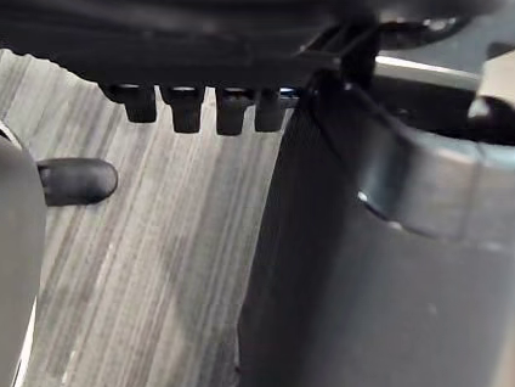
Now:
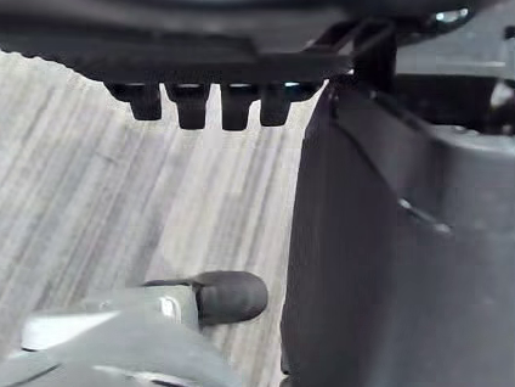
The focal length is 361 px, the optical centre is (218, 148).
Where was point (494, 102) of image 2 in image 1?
moved
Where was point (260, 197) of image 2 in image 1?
hidden
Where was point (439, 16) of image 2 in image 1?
moved
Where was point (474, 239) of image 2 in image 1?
moved
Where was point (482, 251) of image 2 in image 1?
moved
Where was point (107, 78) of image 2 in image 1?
on the gripper
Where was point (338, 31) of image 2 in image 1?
on the gripper
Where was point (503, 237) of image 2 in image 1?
moved
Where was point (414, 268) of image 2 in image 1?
moved
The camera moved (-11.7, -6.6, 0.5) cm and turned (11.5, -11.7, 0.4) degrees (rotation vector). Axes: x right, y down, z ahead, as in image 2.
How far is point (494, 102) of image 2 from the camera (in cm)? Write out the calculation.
In image 1: it moved, so can't triangulate
Depth ≈ 5.3 cm
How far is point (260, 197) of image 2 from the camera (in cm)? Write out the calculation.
In image 1: hidden, so can't triangulate
Depth ≈ 57.4 cm
